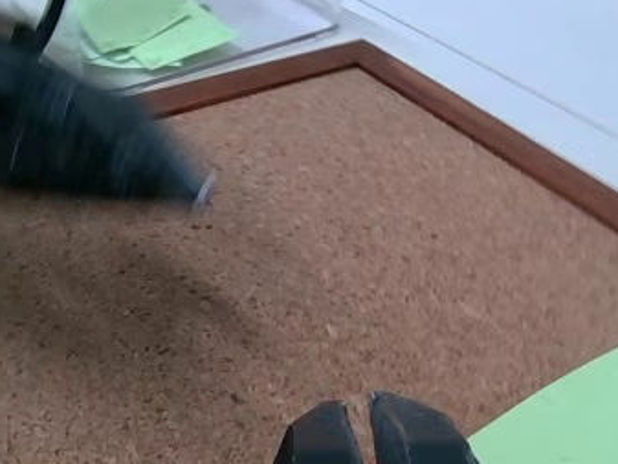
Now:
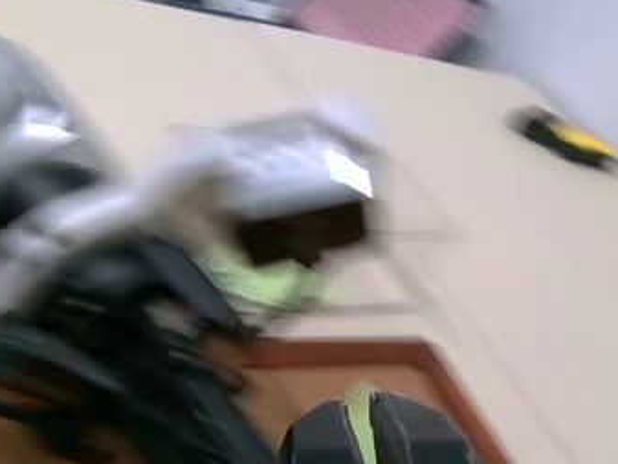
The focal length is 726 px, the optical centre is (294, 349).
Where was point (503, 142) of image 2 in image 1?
out of view
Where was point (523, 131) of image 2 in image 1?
out of view
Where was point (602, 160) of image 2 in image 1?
out of view
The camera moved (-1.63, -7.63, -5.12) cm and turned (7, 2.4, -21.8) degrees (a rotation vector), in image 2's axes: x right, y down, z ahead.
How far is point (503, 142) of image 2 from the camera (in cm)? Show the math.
In image 1: out of view, so can't triangulate
Estimated depth ≈ 69.6 cm
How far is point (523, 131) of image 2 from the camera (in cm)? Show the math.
In image 1: out of view, so can't triangulate
Estimated depth ≈ 73.6 cm
